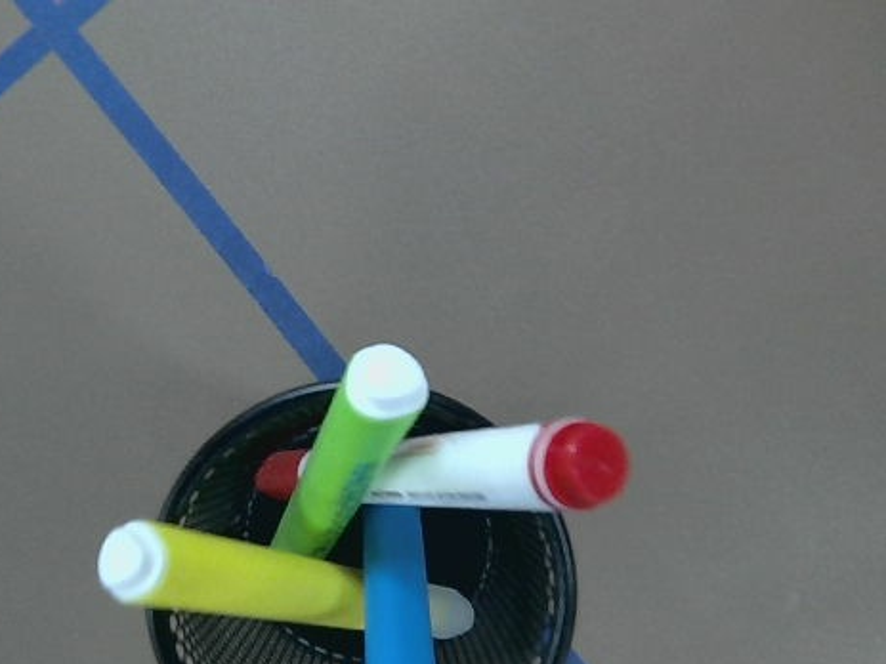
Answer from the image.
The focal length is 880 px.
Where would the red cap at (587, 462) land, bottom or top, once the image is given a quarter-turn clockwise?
Bottom

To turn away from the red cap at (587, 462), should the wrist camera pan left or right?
Left

